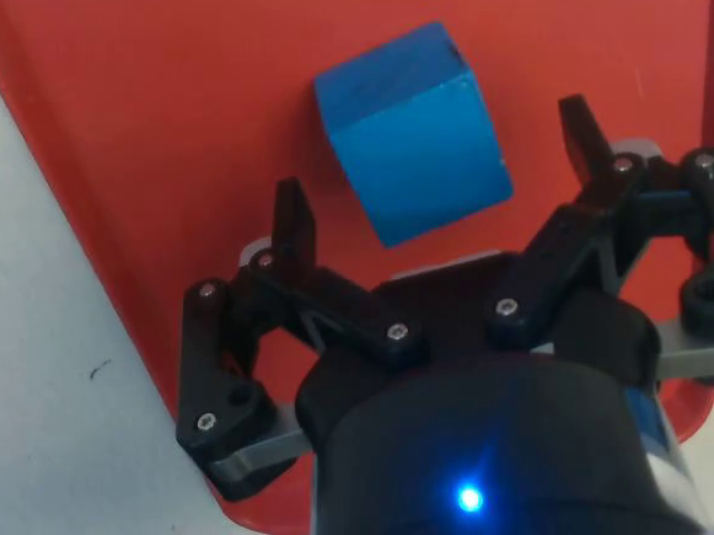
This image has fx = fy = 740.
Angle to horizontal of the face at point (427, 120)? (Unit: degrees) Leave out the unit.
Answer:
4
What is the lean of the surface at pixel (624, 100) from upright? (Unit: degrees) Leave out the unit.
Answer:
89
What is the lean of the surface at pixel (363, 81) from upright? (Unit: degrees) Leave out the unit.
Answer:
0
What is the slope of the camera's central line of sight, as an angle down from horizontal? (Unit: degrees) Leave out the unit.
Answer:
53
